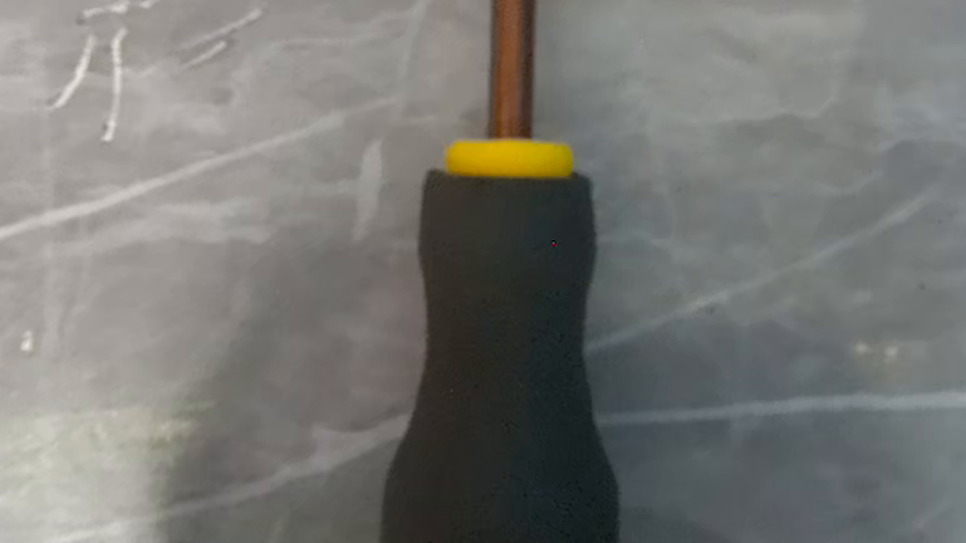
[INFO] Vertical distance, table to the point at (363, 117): 0.0 centimeters
